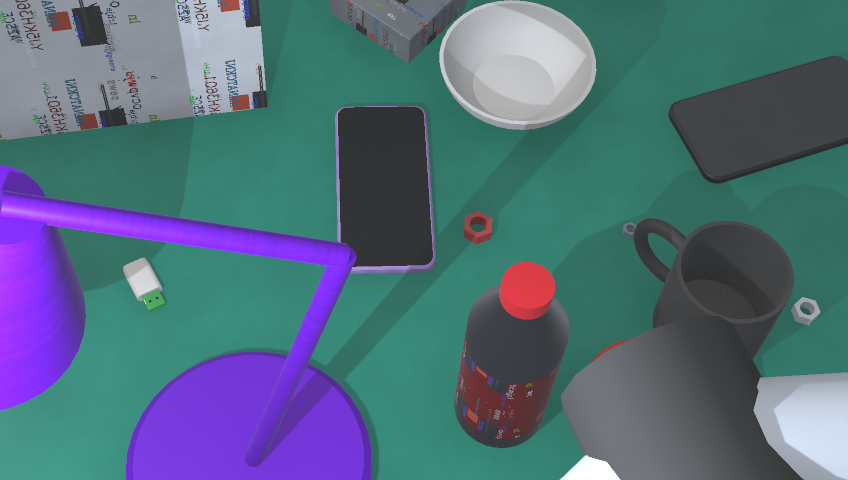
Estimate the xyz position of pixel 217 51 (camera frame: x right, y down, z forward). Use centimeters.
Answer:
(-14.5, -13.2, 93.7)

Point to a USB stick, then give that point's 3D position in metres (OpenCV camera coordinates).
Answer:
(144, 284), at (-0.190, 0.030, 0.910)

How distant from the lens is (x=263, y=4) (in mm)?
1055

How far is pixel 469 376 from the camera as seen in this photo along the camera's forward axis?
814 mm

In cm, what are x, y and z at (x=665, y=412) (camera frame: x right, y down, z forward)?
(8.9, 6.4, 49.4)

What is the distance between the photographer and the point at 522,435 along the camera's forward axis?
0.86m

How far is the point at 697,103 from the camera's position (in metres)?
1.02

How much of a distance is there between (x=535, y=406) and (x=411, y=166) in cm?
22.8

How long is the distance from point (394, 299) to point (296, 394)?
104 millimetres

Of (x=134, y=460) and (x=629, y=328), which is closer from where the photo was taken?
(x=134, y=460)

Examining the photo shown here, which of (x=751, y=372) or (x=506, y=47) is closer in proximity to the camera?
(x=751, y=372)

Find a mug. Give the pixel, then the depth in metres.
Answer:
(720, 276), 0.933 metres

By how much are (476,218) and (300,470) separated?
22.8 centimetres

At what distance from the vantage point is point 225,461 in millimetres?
838

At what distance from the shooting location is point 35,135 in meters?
0.98

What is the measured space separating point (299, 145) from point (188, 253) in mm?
120

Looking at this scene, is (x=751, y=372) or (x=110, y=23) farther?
(x=110, y=23)

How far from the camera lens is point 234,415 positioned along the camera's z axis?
85.4 cm

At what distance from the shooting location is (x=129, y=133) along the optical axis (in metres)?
0.98
